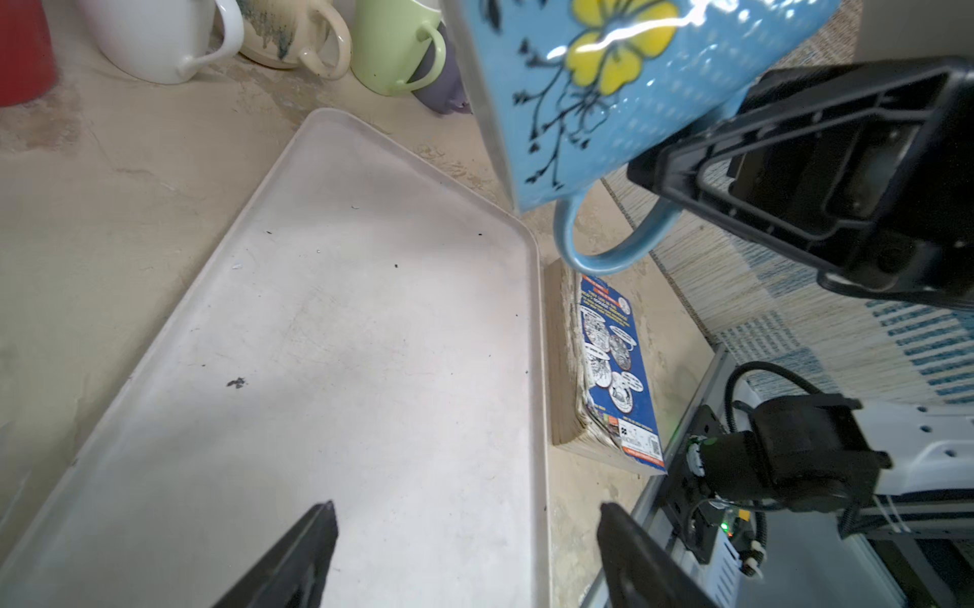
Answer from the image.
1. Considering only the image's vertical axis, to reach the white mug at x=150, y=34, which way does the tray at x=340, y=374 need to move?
up
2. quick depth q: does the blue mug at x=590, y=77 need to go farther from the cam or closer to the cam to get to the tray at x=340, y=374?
farther
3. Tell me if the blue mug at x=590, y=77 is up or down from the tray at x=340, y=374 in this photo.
up
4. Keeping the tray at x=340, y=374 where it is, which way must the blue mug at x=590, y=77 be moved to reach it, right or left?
left
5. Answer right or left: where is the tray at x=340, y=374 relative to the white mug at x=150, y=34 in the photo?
right
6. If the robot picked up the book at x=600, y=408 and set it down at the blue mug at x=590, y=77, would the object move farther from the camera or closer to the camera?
closer
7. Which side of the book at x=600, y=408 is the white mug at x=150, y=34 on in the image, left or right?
left
